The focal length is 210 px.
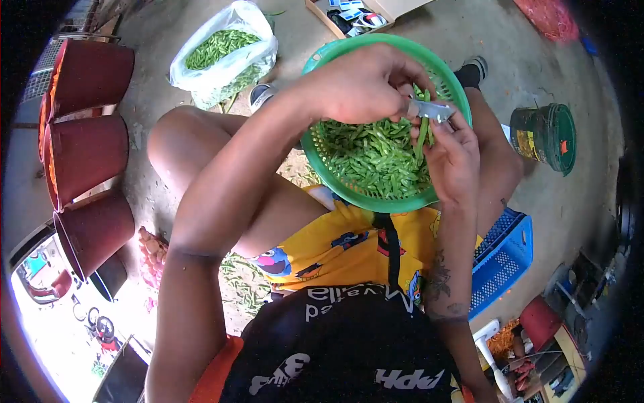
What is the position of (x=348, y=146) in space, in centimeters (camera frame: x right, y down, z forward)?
(5.4, -10.6, 35.9)

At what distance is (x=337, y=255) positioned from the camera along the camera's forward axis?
355 millimetres

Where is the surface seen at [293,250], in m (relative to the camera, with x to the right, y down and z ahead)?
(-0.042, 0.075, 0.333)

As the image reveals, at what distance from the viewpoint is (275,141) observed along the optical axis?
17.6 centimetres

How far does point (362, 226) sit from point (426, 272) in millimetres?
167

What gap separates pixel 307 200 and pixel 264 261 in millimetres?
143

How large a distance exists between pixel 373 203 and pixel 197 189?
10.39 inches

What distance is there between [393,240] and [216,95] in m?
0.705

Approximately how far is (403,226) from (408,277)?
113mm

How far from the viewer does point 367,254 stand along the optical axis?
13.75 inches

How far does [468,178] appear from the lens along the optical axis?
0.194 m

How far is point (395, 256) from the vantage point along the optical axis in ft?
1.157

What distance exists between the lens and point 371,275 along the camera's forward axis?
1.050ft

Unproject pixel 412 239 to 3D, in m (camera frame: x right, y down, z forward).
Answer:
(0.188, 0.071, 0.382)

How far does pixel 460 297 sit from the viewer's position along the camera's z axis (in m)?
0.261

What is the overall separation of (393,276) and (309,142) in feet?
0.902

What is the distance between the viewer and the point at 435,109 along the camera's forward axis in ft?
0.607

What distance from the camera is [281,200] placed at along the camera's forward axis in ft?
1.147
